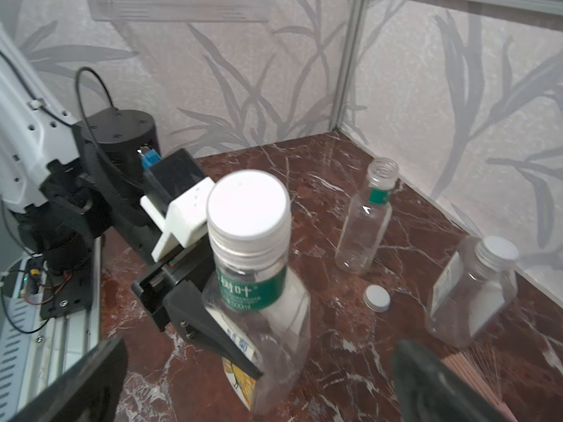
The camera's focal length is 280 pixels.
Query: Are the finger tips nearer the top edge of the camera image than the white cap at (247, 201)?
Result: No.
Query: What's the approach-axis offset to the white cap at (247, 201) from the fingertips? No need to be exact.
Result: 5 cm.
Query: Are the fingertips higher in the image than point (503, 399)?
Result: Yes.
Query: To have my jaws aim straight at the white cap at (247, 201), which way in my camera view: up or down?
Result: Up.
